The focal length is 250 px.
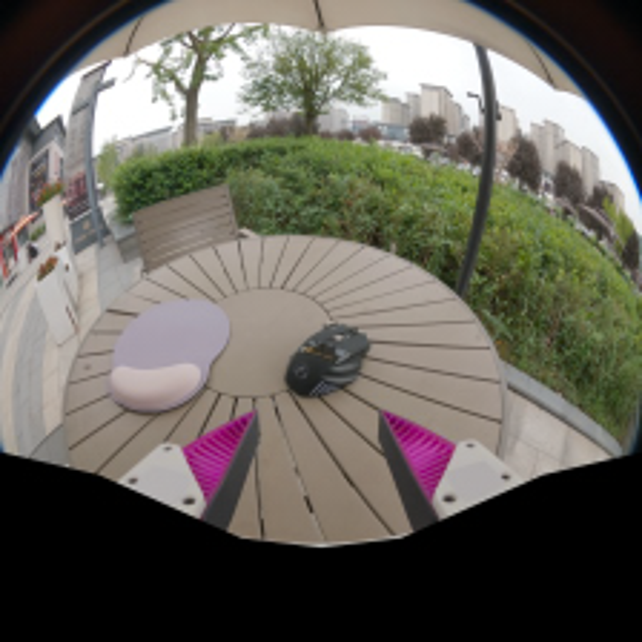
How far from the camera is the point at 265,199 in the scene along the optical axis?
231.1cm

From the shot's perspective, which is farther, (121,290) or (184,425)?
(121,290)

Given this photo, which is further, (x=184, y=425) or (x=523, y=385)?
(x=523, y=385)

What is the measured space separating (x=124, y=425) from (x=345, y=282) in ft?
1.55

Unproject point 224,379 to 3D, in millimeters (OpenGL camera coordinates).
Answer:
(-131, -81, -317)

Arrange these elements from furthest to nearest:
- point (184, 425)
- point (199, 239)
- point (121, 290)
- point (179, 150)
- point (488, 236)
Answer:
point (179, 150) > point (121, 290) > point (488, 236) > point (199, 239) > point (184, 425)

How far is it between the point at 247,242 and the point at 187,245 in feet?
1.72

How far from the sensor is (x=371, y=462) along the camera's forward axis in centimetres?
23.8

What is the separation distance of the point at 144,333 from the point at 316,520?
39.9 centimetres

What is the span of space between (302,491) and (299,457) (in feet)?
0.14

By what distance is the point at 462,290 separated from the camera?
2.929ft

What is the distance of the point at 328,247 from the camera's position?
638 mm

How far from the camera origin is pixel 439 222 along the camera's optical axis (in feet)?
4.61

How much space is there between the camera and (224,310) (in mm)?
431

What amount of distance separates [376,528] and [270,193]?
8.691 feet

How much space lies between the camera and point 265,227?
2.40 metres

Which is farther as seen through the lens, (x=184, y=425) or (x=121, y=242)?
(x=121, y=242)

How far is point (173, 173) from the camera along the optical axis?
2434mm

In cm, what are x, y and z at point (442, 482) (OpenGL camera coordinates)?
(4.6, -6.2, -7.2)

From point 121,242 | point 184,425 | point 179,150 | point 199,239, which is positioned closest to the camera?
point 184,425

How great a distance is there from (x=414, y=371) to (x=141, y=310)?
51.8cm

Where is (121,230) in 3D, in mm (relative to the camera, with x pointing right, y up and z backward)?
(-2592, 1160, -2291)

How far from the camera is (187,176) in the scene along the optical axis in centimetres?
261.4
